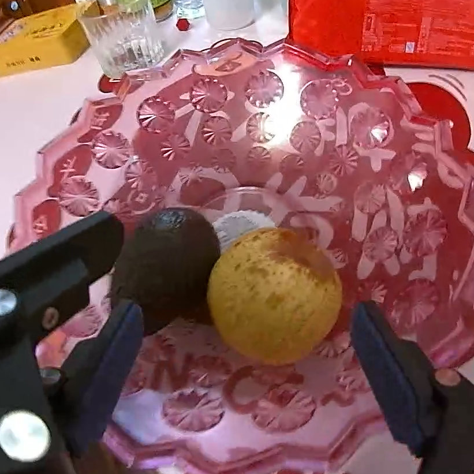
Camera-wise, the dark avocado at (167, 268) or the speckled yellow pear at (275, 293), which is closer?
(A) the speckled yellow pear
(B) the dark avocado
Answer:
A
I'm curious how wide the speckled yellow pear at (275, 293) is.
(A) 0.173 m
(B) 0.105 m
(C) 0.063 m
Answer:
C
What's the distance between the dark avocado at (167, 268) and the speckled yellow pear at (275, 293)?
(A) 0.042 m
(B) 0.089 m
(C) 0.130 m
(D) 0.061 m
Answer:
D
